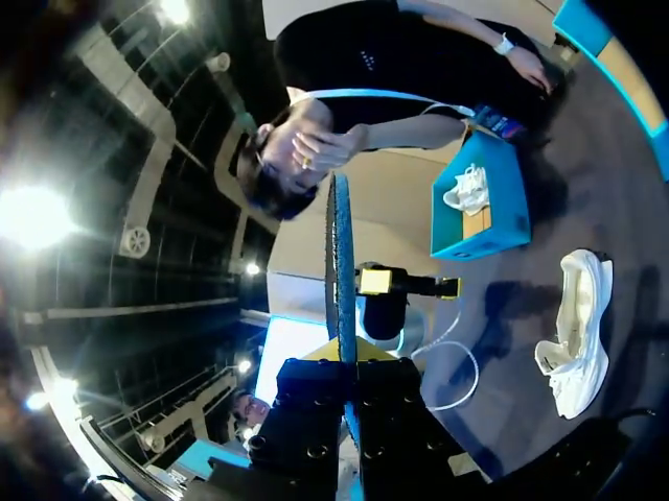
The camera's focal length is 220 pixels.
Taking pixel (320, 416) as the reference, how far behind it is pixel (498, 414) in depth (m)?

0.30 m

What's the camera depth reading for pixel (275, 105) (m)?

4.08 m

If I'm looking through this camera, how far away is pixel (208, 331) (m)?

4.70 m

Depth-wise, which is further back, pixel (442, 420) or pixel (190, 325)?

pixel (190, 325)

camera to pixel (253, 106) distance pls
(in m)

3.99 m

